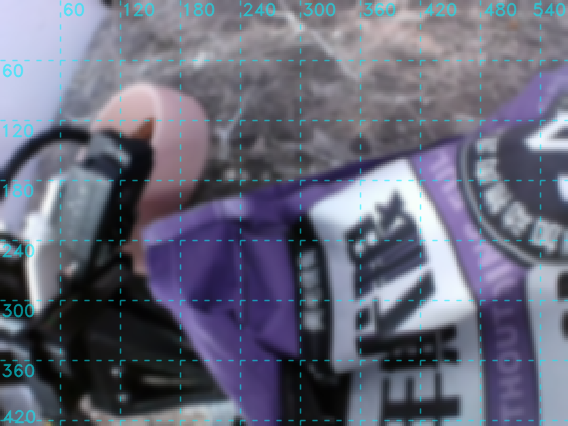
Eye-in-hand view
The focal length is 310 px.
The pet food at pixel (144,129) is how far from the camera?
0.304 m.
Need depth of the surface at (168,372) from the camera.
0.139 m.
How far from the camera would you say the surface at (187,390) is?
0.136 m.
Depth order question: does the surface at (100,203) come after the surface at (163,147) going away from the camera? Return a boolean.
False
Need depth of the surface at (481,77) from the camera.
0.188 m.
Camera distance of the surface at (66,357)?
0.096 m.
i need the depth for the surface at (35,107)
0.461 m.
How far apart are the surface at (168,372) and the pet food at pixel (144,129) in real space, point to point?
0.255 m.
